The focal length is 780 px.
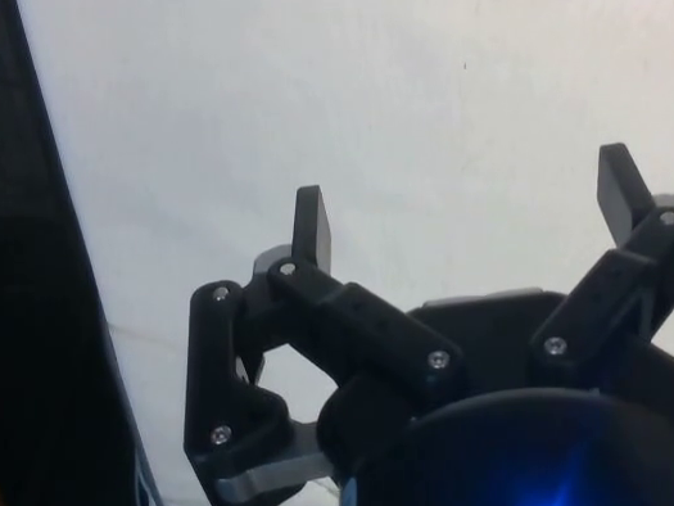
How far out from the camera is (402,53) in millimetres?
543

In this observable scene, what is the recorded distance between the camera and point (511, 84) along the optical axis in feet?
1.827

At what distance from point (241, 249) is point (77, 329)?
996 millimetres

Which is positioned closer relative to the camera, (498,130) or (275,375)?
(498,130)

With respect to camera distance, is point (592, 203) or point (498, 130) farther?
point (592, 203)

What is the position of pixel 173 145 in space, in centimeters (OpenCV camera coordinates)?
(-12.2, -8.0, 59.8)

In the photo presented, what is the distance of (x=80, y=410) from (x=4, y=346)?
322mm

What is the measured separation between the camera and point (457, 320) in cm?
15.3

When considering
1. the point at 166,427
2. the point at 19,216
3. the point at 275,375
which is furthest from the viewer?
the point at 19,216

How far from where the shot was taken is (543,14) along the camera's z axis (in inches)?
20.58

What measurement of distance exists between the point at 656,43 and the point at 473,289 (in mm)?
253

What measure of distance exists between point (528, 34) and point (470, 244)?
188 mm

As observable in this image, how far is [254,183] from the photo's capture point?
61.9 centimetres

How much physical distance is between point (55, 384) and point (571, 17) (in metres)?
1.195

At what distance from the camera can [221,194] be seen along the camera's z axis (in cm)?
62.7

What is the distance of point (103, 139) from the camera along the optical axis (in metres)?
0.595

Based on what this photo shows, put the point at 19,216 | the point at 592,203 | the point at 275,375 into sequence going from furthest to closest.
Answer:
the point at 19,216 → the point at 275,375 → the point at 592,203

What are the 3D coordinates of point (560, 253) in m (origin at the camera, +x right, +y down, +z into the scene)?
(0.191, 0.001, 0.662)

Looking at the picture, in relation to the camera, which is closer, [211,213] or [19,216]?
[211,213]

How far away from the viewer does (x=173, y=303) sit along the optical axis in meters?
0.711

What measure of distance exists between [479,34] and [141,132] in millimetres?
254

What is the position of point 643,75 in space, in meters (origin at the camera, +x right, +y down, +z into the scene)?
(0.215, -0.124, 0.550)

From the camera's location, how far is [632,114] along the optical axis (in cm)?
57.2
